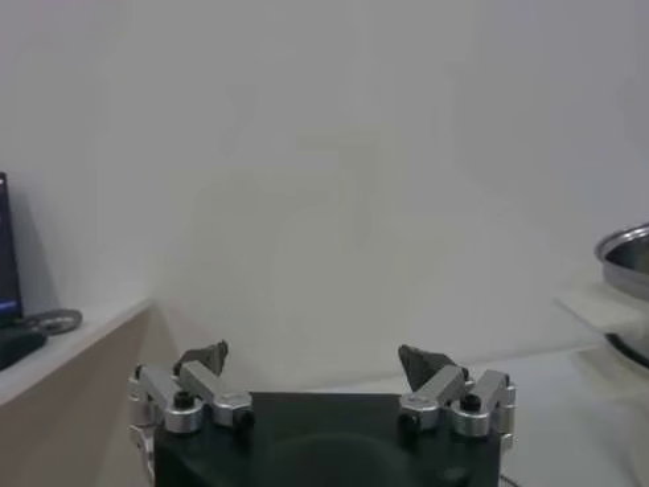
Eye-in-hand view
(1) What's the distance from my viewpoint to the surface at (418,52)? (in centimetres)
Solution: 66.8cm
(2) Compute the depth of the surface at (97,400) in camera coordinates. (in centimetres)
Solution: 78.3cm
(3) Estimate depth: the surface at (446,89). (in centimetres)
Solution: 67.1cm
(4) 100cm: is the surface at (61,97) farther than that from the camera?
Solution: no
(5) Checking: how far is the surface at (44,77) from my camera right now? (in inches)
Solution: 28.0in
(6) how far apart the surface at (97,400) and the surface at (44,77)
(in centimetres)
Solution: 58.3cm
